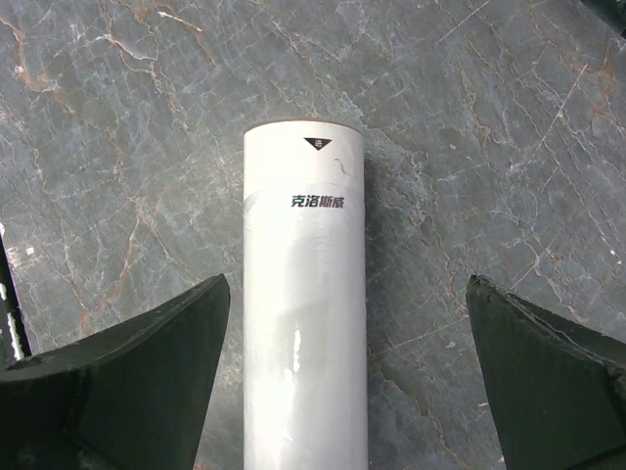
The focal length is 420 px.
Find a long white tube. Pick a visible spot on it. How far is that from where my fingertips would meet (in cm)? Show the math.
Where the fingertips would meet: pixel (347, 284), depth ≈ 15.0 cm
Long white tube: pixel (306, 430), depth ≈ 20.0 cm
Ahead = object depth - fingertip depth = 20.0 - 15.0 = 5.0 cm
Right of the fingertips ≈ -2.0 cm
Down from the fingertips ≈ 7.5 cm
Straight-line distance = √(ahead² + right² + down²) = √(5.0² + (-2.0)² + 7.5²) = 9.2 cm
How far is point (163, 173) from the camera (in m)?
0.275
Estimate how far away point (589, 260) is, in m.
0.253
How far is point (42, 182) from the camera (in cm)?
28.0
